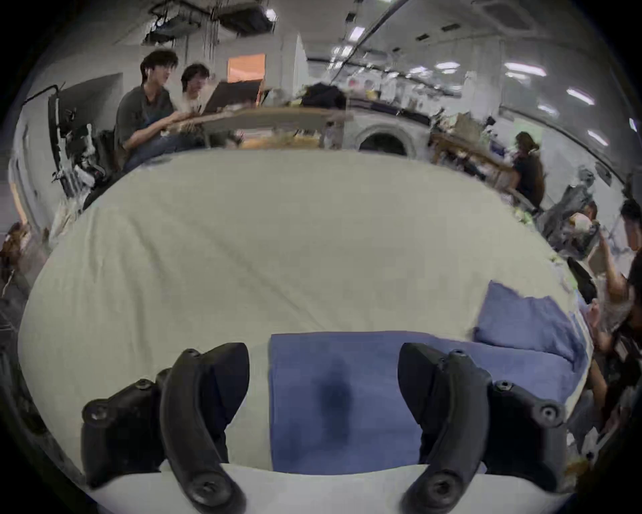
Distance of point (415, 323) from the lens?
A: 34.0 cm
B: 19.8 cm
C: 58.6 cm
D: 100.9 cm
B
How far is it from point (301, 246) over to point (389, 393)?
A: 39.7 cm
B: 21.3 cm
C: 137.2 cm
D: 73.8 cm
B
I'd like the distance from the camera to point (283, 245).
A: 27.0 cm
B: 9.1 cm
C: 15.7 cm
A
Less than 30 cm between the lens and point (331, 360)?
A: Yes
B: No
A
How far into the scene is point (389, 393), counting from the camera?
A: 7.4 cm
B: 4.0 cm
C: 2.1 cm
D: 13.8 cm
D
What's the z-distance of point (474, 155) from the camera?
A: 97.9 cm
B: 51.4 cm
A
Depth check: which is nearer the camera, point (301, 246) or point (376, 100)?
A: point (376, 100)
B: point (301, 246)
B
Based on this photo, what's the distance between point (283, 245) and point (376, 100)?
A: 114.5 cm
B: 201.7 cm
A
